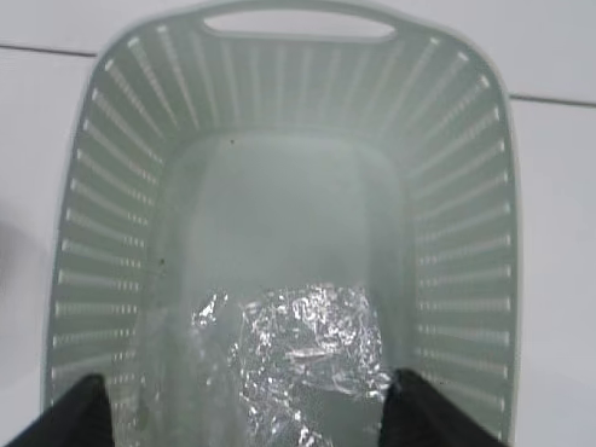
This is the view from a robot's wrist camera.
Input: Horizontal alignment with the crumpled plastic sheet @ 289,361 requires moving which way, left or right?
Output: right
Input: How far in front of the tool tip does the crumpled plastic sheet @ 289,361 sit along the approach axis, ignoring sideways offset in inches?
Output: 5.4 inches
